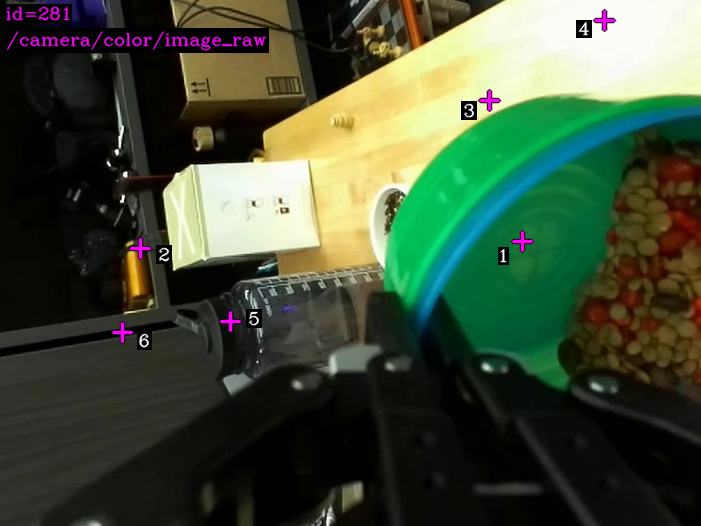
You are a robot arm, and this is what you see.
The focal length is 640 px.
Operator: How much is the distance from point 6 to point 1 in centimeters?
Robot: 107.2
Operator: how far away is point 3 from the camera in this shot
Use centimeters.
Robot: 53.6
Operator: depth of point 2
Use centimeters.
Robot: 119.5
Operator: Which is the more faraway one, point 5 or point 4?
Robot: point 5
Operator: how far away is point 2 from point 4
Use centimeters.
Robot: 95.7
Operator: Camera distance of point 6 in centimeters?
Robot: 116.6
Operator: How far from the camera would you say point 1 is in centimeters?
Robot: 21.9
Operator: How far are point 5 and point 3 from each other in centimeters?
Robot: 28.6
